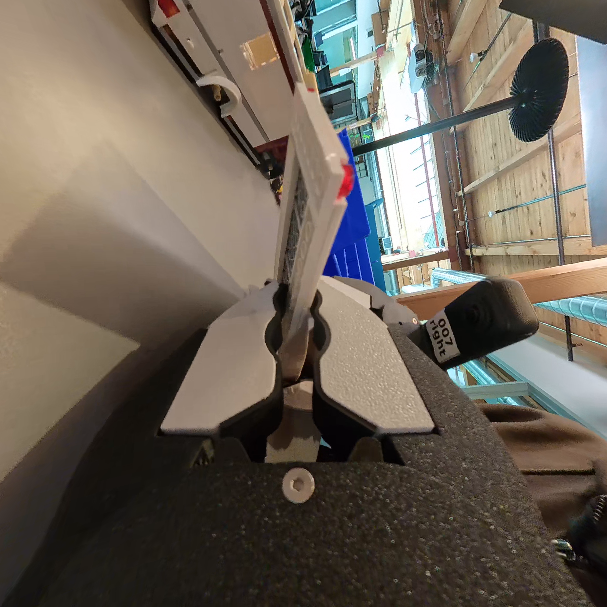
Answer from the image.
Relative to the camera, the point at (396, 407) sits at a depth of 7 centimeters.
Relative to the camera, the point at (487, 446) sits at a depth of 6 centimeters.
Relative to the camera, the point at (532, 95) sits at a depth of 131 centimeters.
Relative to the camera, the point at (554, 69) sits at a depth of 119 centimeters.
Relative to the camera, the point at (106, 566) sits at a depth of 4 centimeters.
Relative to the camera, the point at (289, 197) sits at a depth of 11 centimeters.
